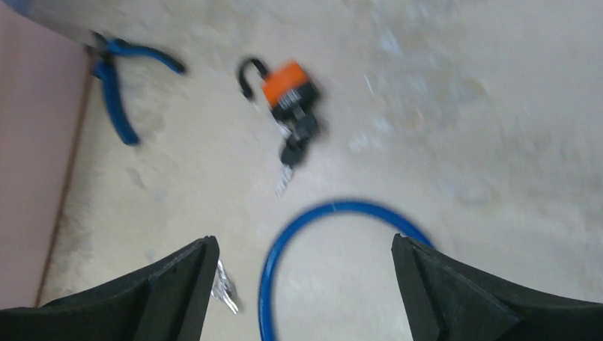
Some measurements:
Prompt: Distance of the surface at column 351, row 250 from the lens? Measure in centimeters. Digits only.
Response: 28.7

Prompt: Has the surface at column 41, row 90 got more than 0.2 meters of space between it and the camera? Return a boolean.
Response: True

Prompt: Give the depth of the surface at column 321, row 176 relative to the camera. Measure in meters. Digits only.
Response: 0.301

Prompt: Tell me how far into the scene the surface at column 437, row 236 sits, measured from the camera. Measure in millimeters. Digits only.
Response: 261

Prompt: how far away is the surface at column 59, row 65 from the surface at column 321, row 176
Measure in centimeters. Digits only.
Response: 33.6

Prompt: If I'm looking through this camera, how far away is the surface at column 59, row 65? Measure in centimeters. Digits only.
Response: 38.3

